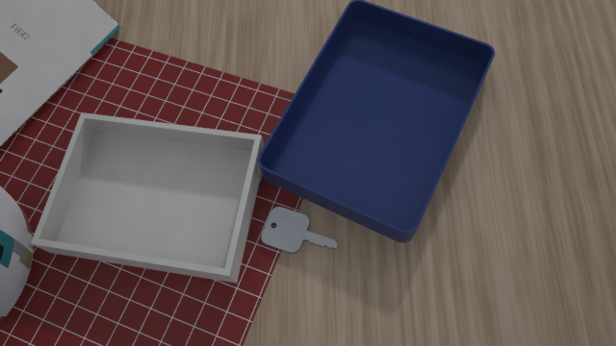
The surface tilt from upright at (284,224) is 90 deg.
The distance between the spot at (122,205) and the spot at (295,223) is 4.8 inches.
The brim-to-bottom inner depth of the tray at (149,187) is 0.8 inches.
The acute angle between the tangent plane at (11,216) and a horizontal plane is 83 deg.
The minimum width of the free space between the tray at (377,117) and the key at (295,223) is 0.4 inches.
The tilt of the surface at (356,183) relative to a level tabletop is 0 deg.
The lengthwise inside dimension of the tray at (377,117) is 5.9 inches.
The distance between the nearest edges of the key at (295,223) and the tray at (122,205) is 0.4 inches.
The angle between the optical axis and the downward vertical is 23 deg.
